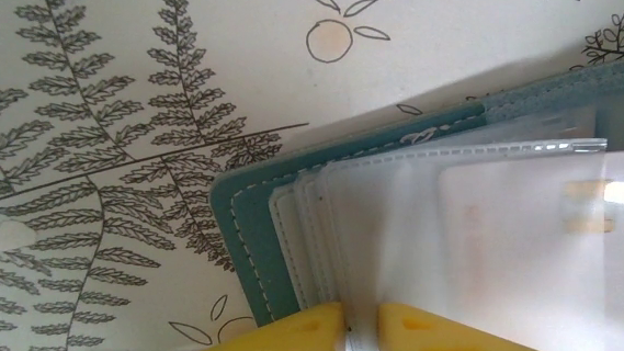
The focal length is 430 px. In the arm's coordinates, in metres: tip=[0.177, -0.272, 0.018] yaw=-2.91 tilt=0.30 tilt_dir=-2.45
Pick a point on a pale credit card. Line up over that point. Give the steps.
Pale credit card: at (514, 250)
Going straight down, the gripper lands at: (361, 320)
Offset right in the picture ≈ 0.034 m
Offset up in the picture ≈ 0.015 m
Picture right, in the arm's axes = (cos(yaw), sin(yaw)) = (cos(-2.91), sin(-2.91)) = (-0.973, -0.230)
Picture up, in the arm's axes = (-sin(yaw), cos(yaw)) = (0.230, -0.973)
Move = offset right × picture right + offset up × picture up = 0.034 × (-0.973, -0.230) + 0.015 × (0.230, -0.973) = (-0.030, -0.022) m
Goal = tip + move = (0.177, -0.272) + (-0.030, -0.022) = (0.147, -0.294) m
Length of the move = √((-0.030)² + (-0.022)²) = 0.037 m
Already lined up (within 0.02 m)? 0.037 ≥ 0.02, so no
